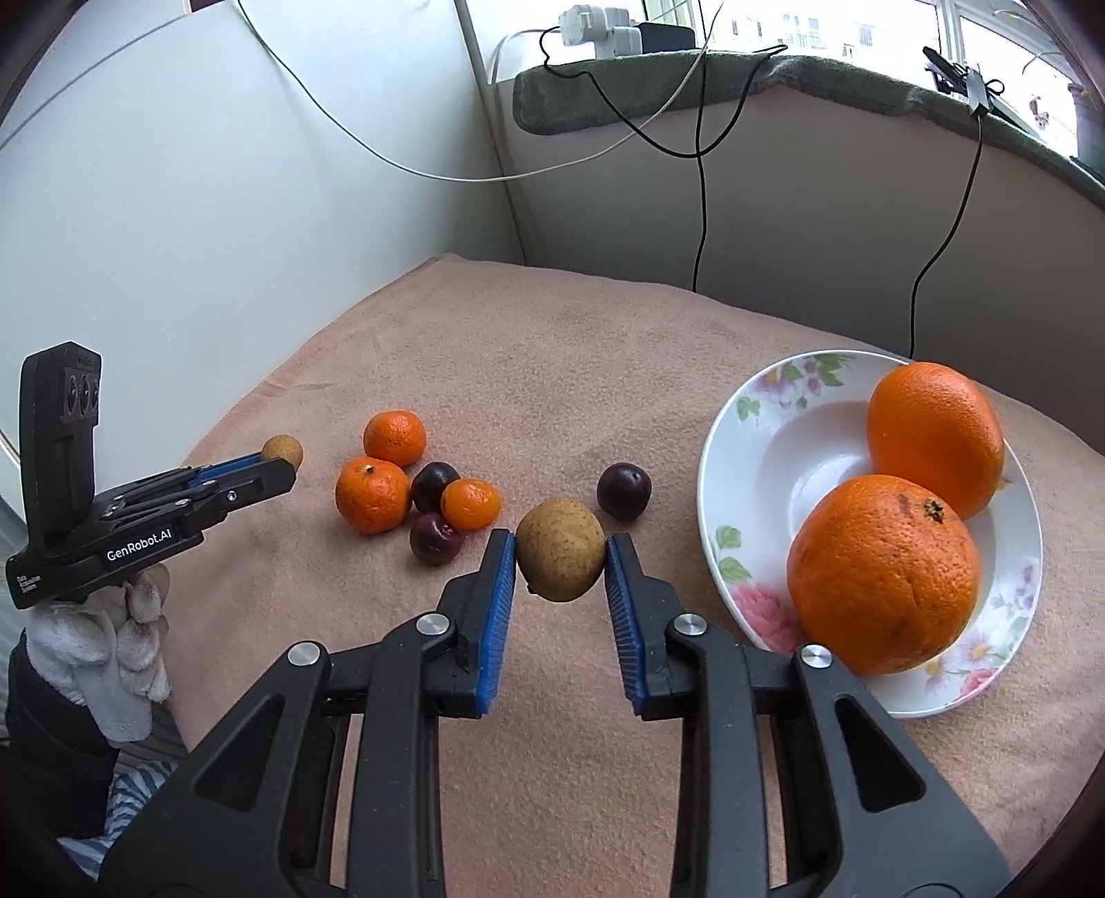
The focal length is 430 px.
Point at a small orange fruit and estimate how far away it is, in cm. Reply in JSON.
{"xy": [470, 503], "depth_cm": 19.1}
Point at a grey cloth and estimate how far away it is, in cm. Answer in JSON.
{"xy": [691, 90], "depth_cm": 27.9}
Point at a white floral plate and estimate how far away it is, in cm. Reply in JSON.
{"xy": [753, 429], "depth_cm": 17.8}
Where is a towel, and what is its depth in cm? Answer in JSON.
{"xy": [553, 332], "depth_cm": 29.9}
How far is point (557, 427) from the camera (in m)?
0.235
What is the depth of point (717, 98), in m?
0.272
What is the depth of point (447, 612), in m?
0.086
